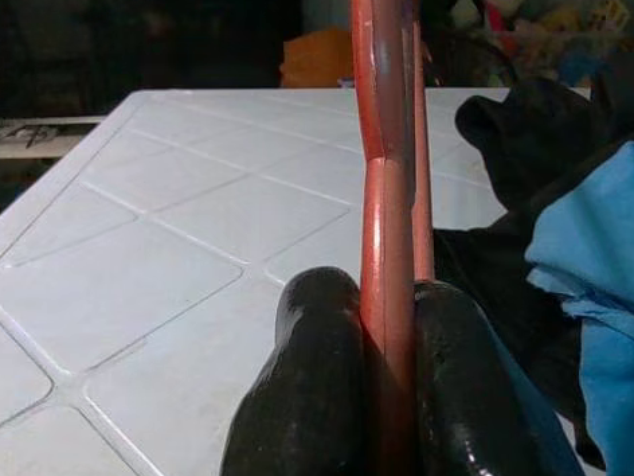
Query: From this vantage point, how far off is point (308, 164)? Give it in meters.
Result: It's about 0.465 meters away.
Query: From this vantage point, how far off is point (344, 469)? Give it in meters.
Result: It's about 0.056 meters away.
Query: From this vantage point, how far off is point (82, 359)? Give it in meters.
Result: It's about 0.229 meters away.
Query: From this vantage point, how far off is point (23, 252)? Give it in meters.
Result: It's about 0.324 meters away.
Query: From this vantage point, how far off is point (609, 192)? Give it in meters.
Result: It's about 0.217 meters away.
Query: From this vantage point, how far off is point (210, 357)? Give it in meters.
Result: It's about 0.232 meters away.
